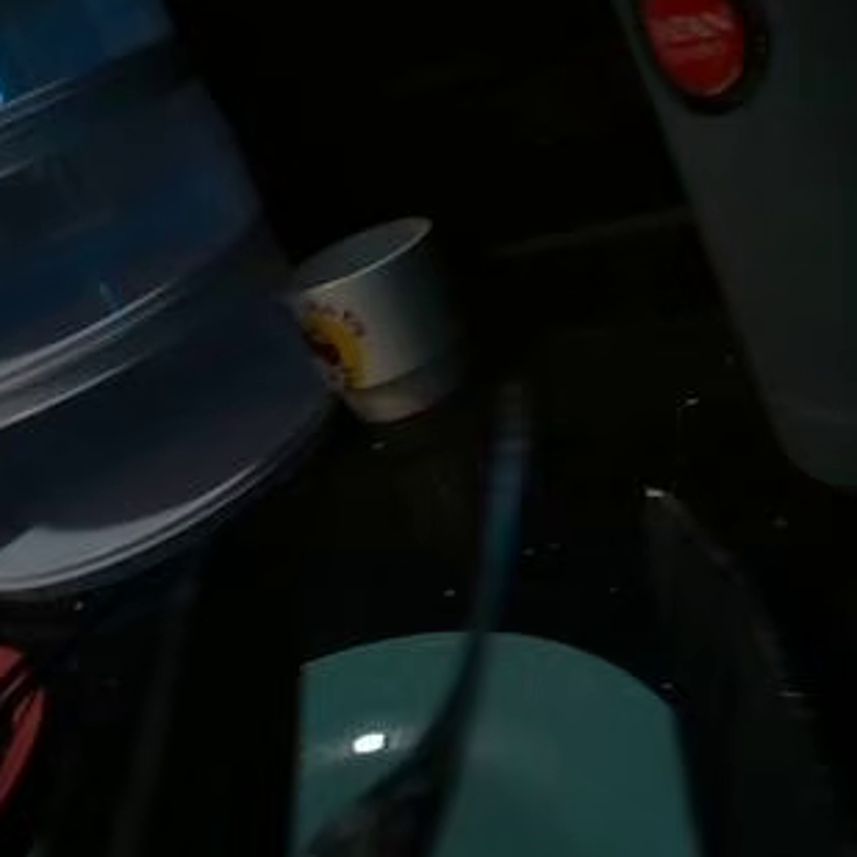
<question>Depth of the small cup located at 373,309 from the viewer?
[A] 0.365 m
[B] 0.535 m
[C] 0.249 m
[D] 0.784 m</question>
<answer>[B] 0.535 m</answer>
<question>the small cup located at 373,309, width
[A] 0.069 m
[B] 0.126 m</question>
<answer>[A] 0.069 m</answer>
